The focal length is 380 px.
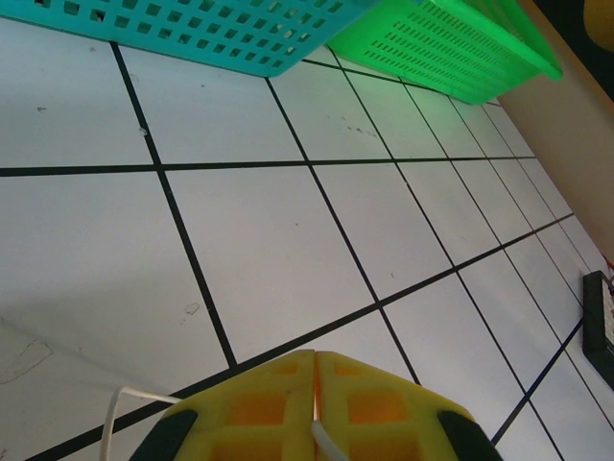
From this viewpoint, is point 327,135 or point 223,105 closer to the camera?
point 223,105

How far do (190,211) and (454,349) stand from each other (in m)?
0.184

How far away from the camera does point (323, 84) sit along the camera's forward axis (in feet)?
1.005

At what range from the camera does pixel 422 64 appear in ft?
1.232

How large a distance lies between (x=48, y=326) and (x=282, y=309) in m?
0.094

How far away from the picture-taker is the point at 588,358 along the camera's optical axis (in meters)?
0.349

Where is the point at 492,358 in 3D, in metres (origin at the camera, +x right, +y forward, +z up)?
(0.131, 0.262, -0.088)

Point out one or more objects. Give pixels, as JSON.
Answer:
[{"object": "thin strand", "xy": [144, 394]}]

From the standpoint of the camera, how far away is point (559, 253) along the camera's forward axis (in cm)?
44.1

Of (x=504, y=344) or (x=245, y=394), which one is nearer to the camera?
(x=245, y=394)

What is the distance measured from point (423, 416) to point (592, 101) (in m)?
0.707

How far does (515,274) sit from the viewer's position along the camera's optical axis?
347mm

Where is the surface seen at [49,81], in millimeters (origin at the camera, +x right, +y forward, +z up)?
(-114, 168, 68)

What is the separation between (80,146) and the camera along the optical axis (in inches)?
6.37

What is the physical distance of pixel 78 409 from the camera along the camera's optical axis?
120mm

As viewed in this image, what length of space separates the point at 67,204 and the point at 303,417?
13.3 centimetres

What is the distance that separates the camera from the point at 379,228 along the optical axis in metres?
0.259

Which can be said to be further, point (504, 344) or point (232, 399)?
point (504, 344)
